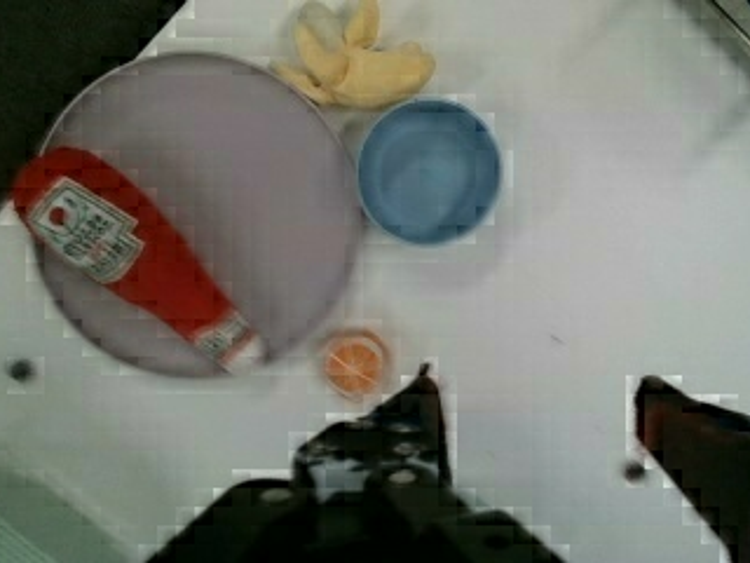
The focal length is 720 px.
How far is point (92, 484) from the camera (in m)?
0.589
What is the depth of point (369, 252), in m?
0.595
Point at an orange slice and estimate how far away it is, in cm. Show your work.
Pixel: (355, 362)
Endpoints: (355, 329), (355, 399)
Size in pixels = 399 − 329 = 70 px
True size ≈ 5.7 cm
Depth = focal length × true size / size in pixels = 720 × 5.7 / 70 = 58.6 cm
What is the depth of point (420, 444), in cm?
12.4
